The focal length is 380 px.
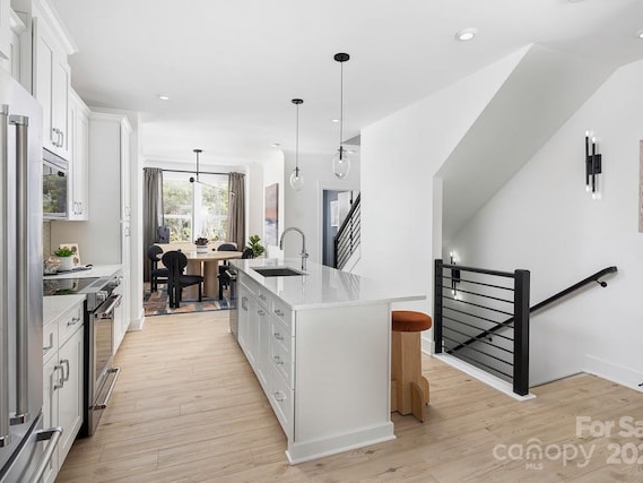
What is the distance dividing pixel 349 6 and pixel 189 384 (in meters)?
3.01

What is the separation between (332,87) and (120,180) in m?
2.41

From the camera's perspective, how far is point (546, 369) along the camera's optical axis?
396 cm

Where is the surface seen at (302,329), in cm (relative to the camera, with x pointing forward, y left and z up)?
(209, 10, -48)

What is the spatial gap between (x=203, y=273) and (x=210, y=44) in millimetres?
4633

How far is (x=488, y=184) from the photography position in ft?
13.8

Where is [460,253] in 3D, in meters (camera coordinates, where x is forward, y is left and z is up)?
(4.93, -1.80, -0.16)

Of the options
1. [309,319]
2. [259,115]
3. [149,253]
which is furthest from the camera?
[149,253]

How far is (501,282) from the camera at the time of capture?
14.4 feet

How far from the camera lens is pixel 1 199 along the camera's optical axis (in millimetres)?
956

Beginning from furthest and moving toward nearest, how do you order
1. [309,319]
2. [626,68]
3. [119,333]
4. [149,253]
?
[149,253] > [119,333] > [626,68] > [309,319]

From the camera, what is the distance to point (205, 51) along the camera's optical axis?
3.01 metres

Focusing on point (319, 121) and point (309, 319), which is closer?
point (309, 319)

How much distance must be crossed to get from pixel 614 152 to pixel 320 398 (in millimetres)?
3203

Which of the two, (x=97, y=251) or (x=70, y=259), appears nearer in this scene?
(x=70, y=259)

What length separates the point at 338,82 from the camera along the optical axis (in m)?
3.60

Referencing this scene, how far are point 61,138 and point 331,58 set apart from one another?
2.14 metres

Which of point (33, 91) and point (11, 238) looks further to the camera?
point (33, 91)

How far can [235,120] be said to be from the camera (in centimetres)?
506

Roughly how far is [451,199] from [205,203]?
6644mm

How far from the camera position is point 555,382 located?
3.16 meters

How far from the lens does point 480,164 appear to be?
12.6 feet

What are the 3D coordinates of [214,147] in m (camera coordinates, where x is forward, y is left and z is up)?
(6.96, 1.92, 1.69)
